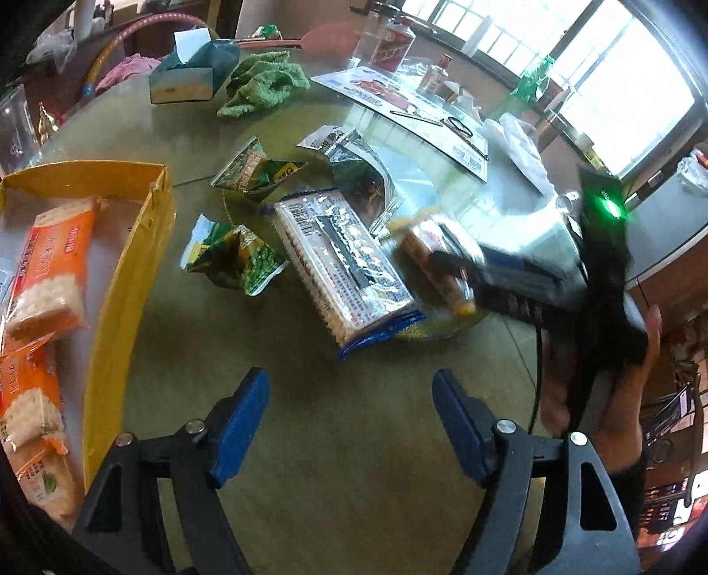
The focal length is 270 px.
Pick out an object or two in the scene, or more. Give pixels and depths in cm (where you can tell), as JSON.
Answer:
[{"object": "printed leaflet", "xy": [407, 105], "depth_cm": 36.5}, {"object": "blue-edged cracker pack", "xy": [340, 265]}, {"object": "tissue box", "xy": [190, 73]}, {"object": "green cloth", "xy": [265, 82], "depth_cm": 21.6}, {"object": "plastic bag", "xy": [517, 141], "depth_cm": 40.5}, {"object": "seaweed bag", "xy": [358, 176], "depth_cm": 18.6}]

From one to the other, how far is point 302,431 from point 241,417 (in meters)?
0.09

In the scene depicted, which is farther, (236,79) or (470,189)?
(470,189)

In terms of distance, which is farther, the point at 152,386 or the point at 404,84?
the point at 404,84

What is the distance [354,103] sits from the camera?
30.8cm

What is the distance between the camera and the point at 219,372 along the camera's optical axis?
153 millimetres

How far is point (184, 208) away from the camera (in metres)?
0.18

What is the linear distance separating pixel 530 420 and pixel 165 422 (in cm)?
31.4

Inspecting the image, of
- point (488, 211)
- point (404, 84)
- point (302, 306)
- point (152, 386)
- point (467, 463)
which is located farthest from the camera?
point (404, 84)

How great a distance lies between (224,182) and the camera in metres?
0.17

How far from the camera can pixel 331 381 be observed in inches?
6.95

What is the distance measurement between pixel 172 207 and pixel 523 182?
1.793 ft

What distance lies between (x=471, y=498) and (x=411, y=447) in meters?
0.08

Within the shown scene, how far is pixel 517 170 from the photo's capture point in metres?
0.42

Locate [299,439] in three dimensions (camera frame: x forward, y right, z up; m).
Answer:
(0.154, -0.033, -0.088)

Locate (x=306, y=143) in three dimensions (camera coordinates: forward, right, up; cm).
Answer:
(22.0, -4.1, 14.3)

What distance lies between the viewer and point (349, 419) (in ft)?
0.56

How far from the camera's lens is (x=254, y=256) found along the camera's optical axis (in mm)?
137
